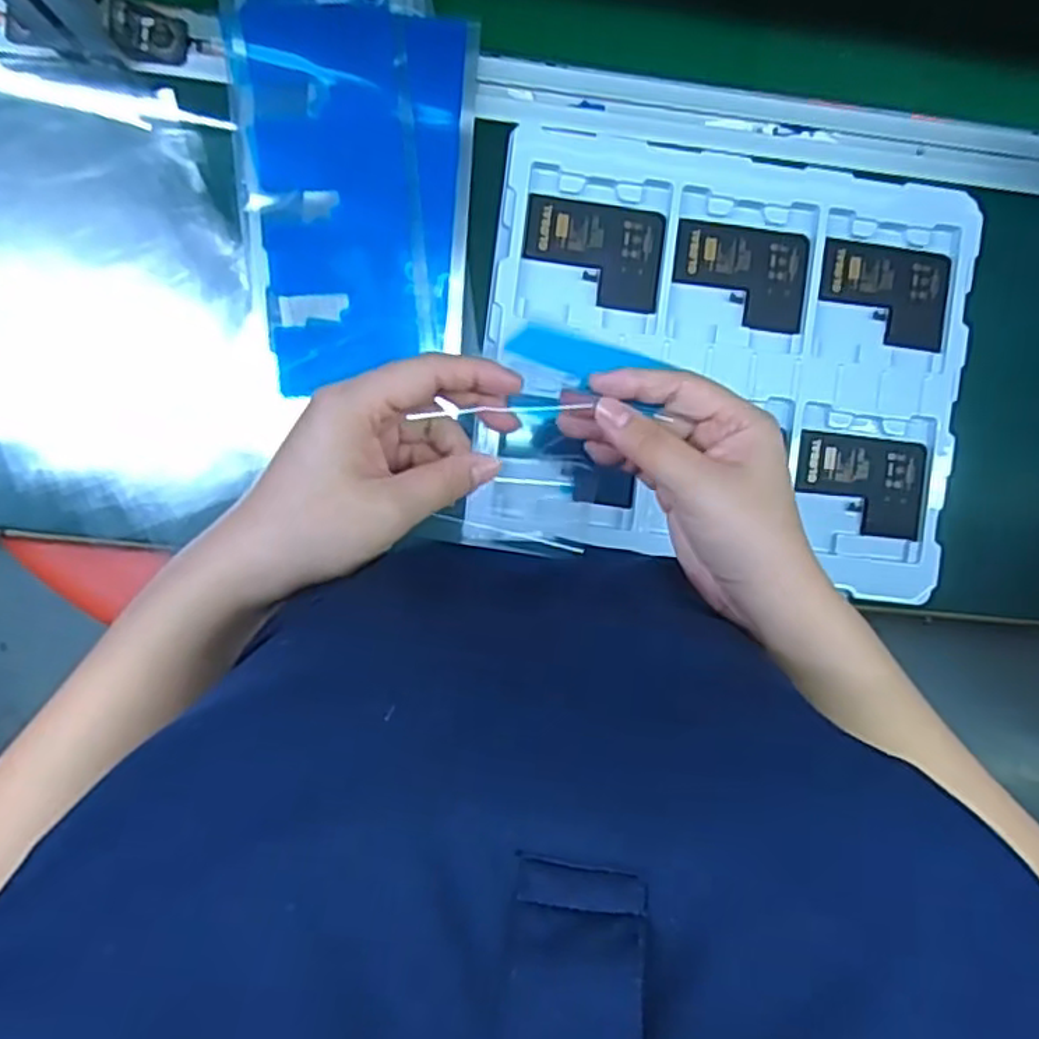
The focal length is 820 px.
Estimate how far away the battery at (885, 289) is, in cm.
55.9
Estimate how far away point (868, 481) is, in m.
0.558
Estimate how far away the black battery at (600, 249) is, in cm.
54.0
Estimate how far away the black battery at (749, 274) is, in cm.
54.9
